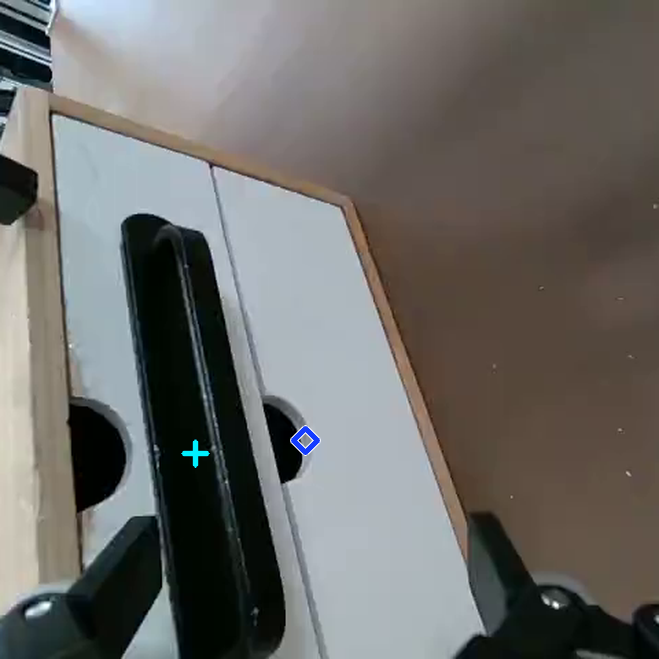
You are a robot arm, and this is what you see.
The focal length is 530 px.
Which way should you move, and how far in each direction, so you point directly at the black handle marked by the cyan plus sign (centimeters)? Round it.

5 cm left and 1 cm up

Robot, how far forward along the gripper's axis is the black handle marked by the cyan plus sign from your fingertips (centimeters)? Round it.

about 4 cm

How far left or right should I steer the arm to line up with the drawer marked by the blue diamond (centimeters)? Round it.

1 cm left

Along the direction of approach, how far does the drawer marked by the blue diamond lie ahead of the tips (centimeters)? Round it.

about 9 cm

